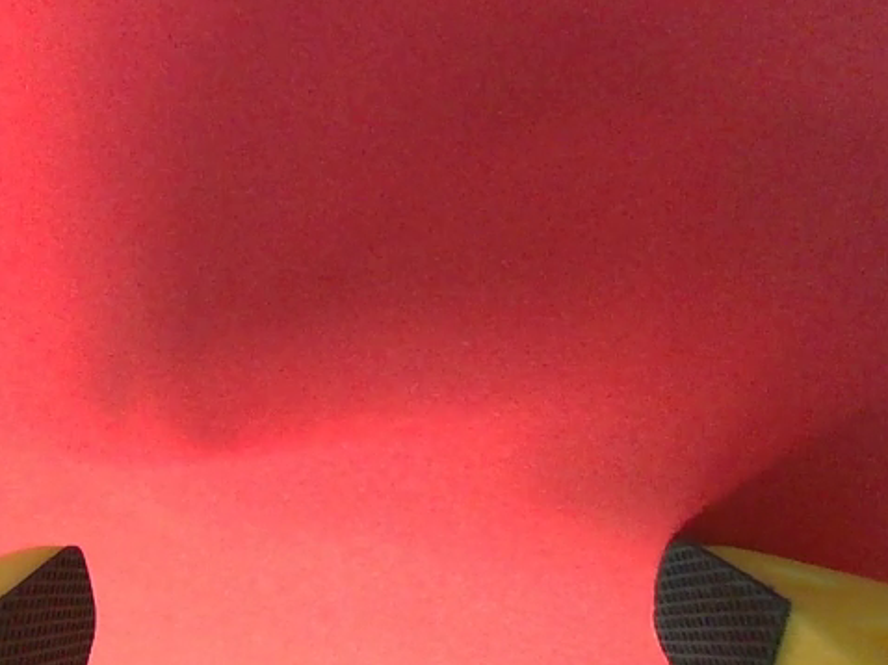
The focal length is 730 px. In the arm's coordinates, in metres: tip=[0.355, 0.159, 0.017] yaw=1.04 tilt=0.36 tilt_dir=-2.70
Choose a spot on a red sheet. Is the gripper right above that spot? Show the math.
Red sheet: at (344, 244)
Where the gripper would land: (400, 542)
Offset right in the picture ≈ -0.007 m
Offset up in the picture ≈ 0.042 m
Picture right, in the arm's axes = (cos(yaw), sin(yaw)) = (cos(1.04), sin(1.04)) = (0.506, 0.862)
Picture up, in the arm's axes = (-sin(yaw), cos(yaw)) = (-0.862, 0.506)
Move = offset right * picture right + offset up * picture up = -0.007 * (0.506, 0.862) + 0.042 * (-0.862, 0.506) = (-0.040, 0.015) m
Goal = tip + move = (0.355, 0.159) + (-0.040, 0.015) = (0.315, 0.174) m
Length of the move = sqrt((-0.040)^2 + 0.015^2) = 0.043 m
Lined up (within 0.02 m)? 0.043 >= 0.02, so no
